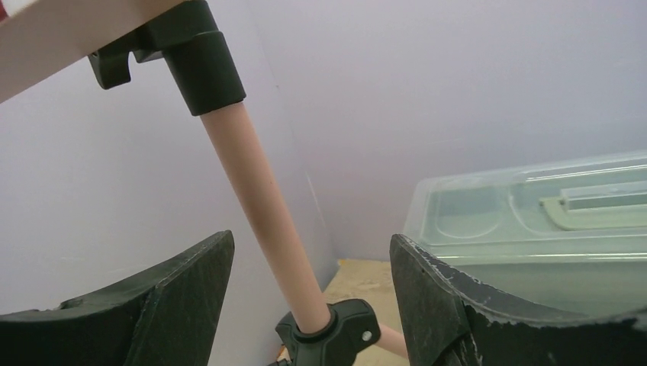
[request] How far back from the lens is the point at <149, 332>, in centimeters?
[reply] Roughly 7.8 centimeters
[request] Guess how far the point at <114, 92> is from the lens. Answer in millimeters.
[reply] Roughly 391 millimeters
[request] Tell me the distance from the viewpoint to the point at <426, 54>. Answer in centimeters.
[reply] Roughly 46.5 centimeters
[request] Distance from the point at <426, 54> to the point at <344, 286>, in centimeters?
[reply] Roughly 43.6 centimeters
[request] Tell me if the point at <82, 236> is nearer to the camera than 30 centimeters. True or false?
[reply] False
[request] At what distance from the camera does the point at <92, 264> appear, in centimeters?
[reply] Roughly 35.9 centimeters
